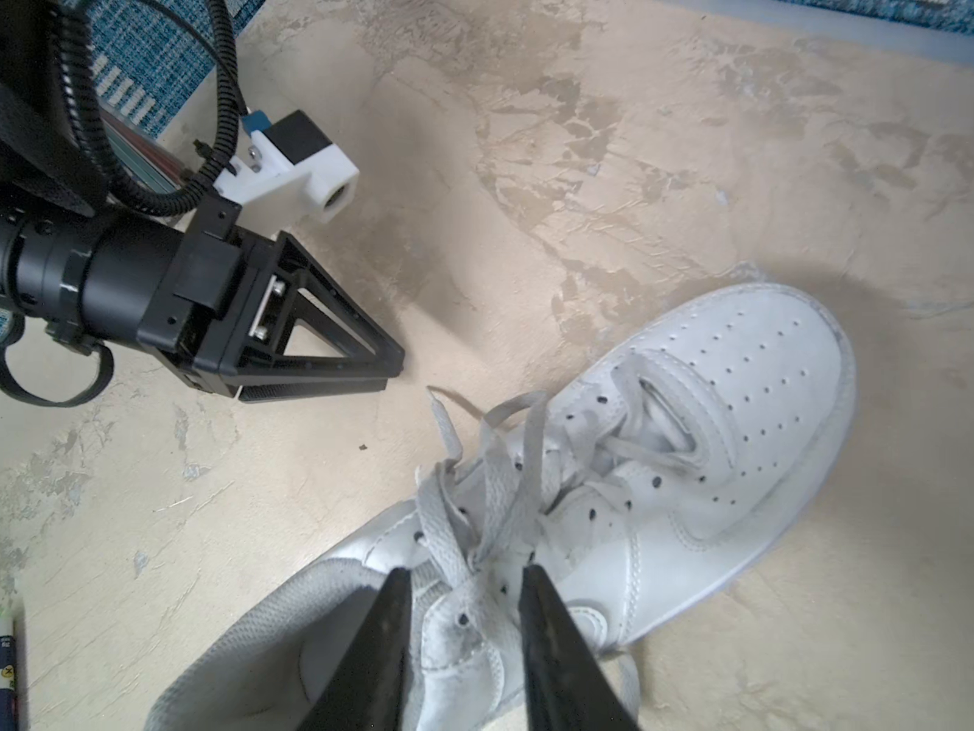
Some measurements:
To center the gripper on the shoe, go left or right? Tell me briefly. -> Hmm, right.
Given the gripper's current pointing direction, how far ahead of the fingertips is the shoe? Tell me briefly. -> It's 4.7 cm.
